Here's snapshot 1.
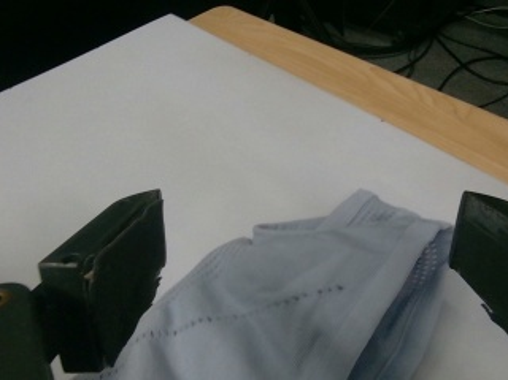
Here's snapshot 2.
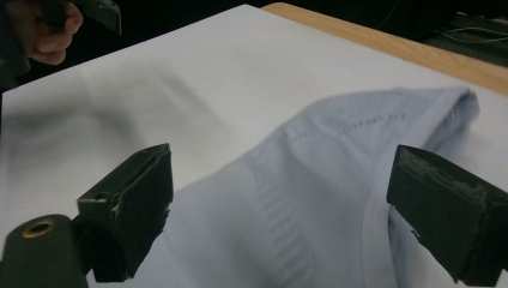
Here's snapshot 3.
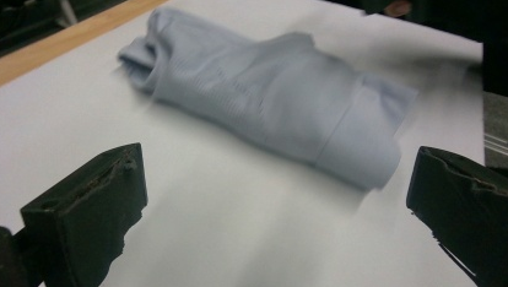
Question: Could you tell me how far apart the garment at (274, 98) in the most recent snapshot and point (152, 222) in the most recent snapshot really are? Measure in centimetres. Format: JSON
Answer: {"result_cm": 14.7}

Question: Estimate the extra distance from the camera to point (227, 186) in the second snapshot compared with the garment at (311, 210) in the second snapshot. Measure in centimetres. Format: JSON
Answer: {"result_cm": 3.0}

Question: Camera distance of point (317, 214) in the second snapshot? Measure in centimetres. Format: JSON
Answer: {"result_cm": 19.6}

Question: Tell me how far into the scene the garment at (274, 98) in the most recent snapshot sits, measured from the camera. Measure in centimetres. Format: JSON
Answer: {"result_cm": 24.3}

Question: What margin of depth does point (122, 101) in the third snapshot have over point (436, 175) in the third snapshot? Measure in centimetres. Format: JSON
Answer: {"result_cm": 22.3}

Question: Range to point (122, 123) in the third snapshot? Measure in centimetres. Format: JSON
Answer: {"result_cm": 27.8}

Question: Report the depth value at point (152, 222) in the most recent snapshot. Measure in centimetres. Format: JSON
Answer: {"result_cm": 21.0}

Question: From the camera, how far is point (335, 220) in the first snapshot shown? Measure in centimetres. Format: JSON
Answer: {"result_cm": 23.2}

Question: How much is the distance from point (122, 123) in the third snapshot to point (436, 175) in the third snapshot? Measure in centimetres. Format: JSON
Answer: {"result_cm": 27.9}

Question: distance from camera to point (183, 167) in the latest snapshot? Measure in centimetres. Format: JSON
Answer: {"result_cm": 24.5}

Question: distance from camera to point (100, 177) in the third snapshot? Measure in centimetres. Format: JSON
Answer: {"result_cm": 6.7}

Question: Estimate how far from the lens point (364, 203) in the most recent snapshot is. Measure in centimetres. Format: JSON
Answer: {"result_cm": 23.0}

